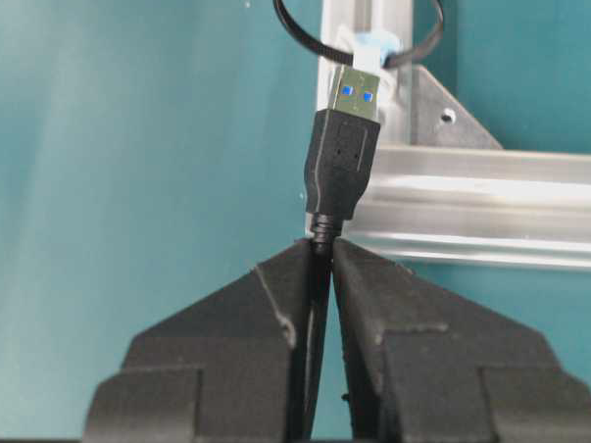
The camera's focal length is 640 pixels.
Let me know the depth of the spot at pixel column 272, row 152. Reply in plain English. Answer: About 231 mm.
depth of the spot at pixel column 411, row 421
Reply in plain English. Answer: Maybe 67 mm.
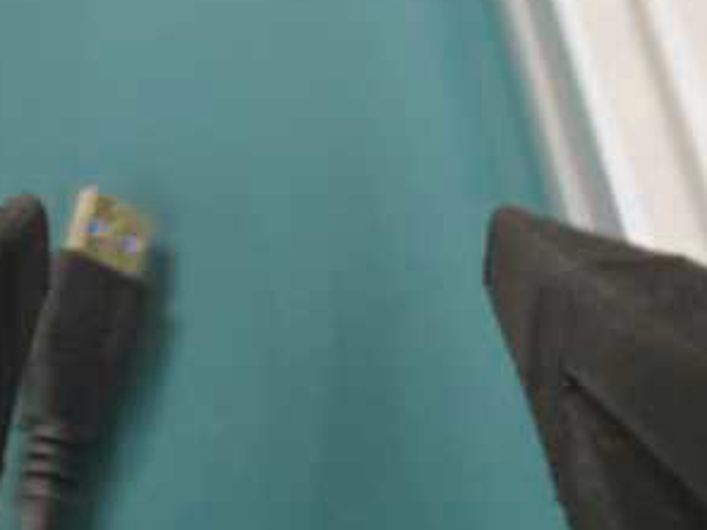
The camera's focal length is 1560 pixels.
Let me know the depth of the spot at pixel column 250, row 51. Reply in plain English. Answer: About 272 mm.
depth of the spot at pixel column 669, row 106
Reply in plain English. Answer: Maybe 242 mm.
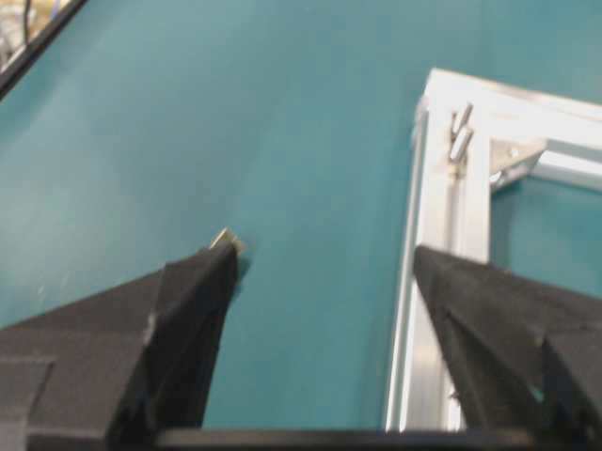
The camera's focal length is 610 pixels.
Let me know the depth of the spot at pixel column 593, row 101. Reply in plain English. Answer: About 337 mm.
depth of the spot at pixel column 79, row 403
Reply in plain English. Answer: Maybe 67 mm.
